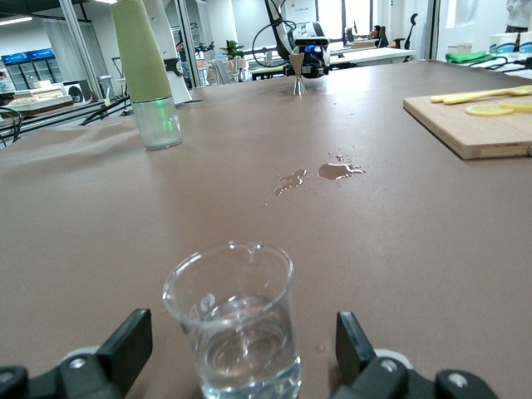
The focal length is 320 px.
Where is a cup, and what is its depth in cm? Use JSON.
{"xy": [228, 295], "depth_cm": 19.8}
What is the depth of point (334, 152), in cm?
42.8
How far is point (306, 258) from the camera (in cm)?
22.2
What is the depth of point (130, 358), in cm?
12.5
